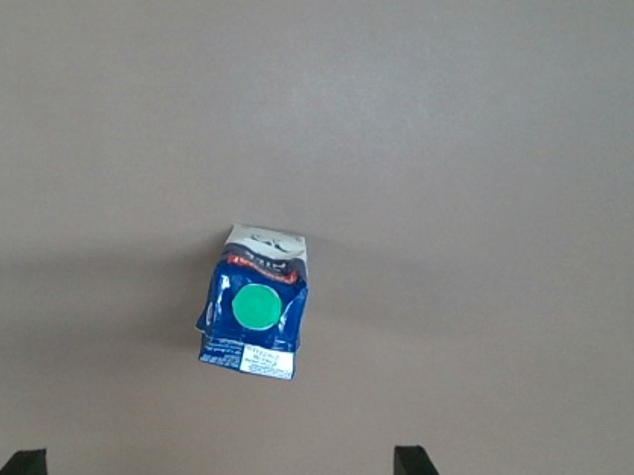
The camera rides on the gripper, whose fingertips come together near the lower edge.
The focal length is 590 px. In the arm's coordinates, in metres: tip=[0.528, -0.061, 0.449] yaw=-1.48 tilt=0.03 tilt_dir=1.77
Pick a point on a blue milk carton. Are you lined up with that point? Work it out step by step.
Blue milk carton: at (247, 324)
Spot straight below the gripper: (252, 285)
Gap right in the picture ≈ -0.003 m
Gap up in the picture ≈ -0.027 m
Picture right, in the arm's axes = (cos(yaw), sin(yaw)) = (cos(-1.48), sin(-1.48)) = (0.091, -0.996)
Picture up, in the arm's axes = (-sin(yaw), cos(yaw)) = (0.996, 0.091)
Move = gap right × picture right + gap up × picture up = -0.003 × (0.091, -0.996) + (-0.027) × (0.996, 0.091) = (-0.027, 0.001) m
New position = tip + move = (0.528, -0.061) + (-0.027, 0.001) = (0.501, -0.060) m
Length of the move = √((-0.027)² + 0.001²) = 0.027 m
Lined up (within 0.02 m)? 0.027 ≥ 0.02, so no
